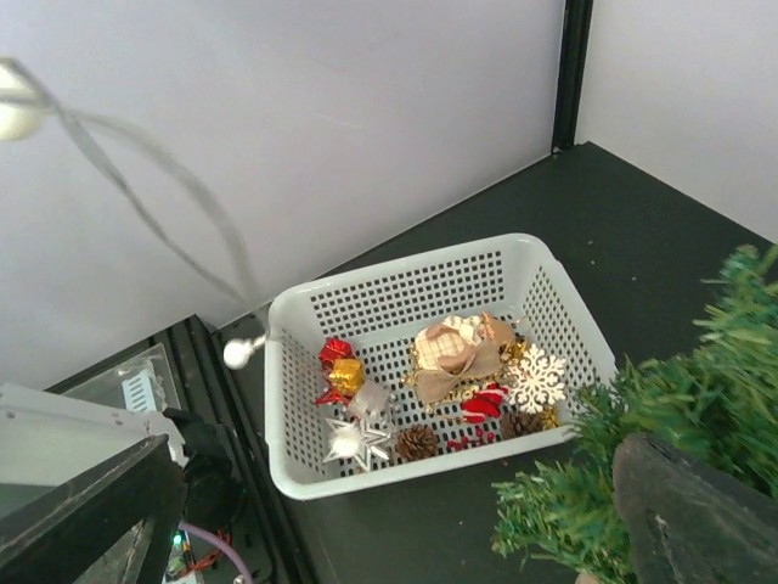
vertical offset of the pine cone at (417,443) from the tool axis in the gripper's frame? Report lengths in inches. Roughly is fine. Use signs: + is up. -12
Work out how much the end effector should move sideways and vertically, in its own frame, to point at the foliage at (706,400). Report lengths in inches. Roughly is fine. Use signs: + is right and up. 5, -2
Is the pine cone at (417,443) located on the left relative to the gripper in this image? nope
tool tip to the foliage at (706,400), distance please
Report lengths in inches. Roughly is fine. 6
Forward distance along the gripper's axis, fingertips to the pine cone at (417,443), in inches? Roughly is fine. 13
